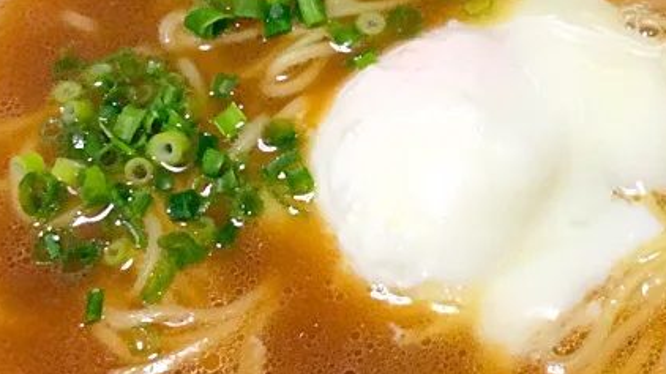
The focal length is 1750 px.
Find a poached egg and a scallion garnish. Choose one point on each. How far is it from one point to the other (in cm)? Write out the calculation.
Poached egg: at (507, 161), depth ~ 30.1 cm
Scallion garnish: at (144, 171), depth ~ 30.9 cm
Offset across the image ~ 6.4 cm
Depth offset = 30.9 - 30.1 = 0.8 cm
Straight-line distance = sqrt(offset across the image**2 + depth offset**2) = sqrt(6.4**2 + 0.8**2) = 6.4 cm
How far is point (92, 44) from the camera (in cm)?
32.8
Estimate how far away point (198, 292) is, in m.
0.299
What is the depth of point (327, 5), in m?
0.333
